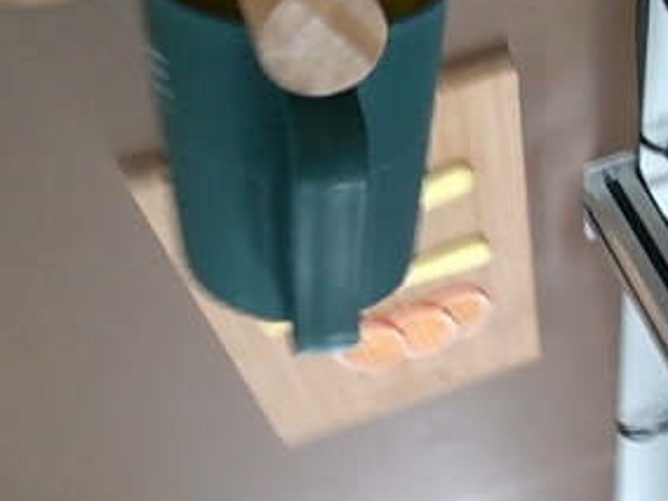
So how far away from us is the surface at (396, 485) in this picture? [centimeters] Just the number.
95.5

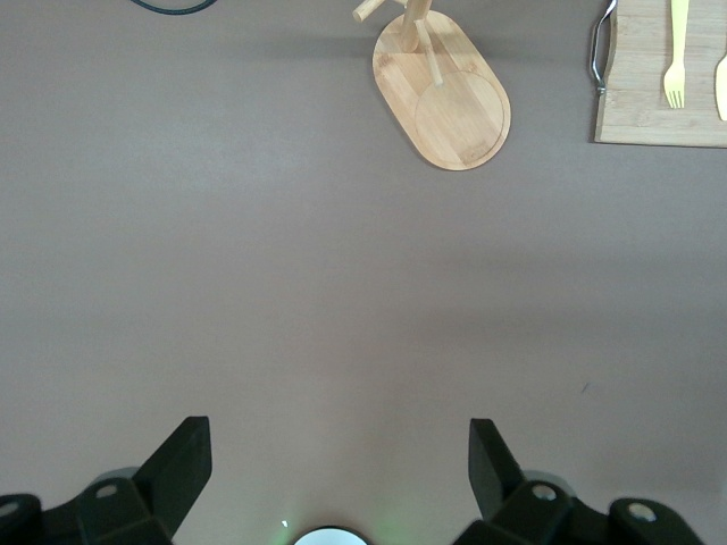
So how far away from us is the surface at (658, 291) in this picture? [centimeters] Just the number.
64.0

